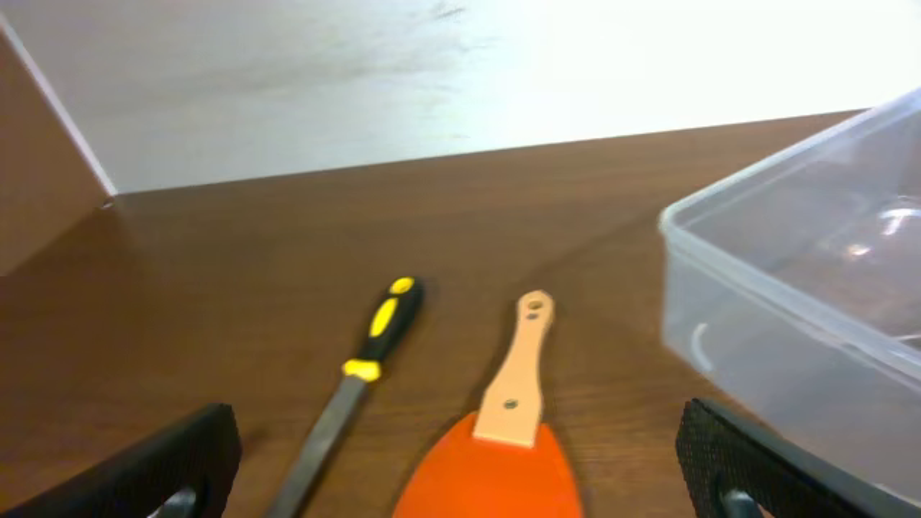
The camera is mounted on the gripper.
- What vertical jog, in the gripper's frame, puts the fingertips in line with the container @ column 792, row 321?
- 4.4cm down.
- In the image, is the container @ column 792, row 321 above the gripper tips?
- Yes.
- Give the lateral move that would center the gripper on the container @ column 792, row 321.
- 14.9cm right.
